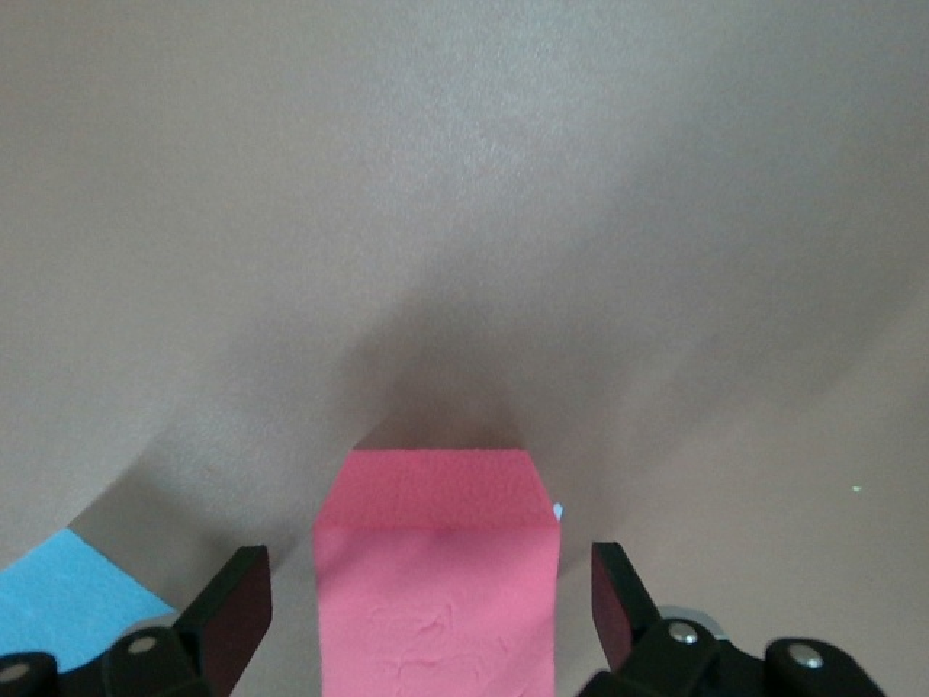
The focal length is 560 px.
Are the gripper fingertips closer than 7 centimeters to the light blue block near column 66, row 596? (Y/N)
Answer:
N.
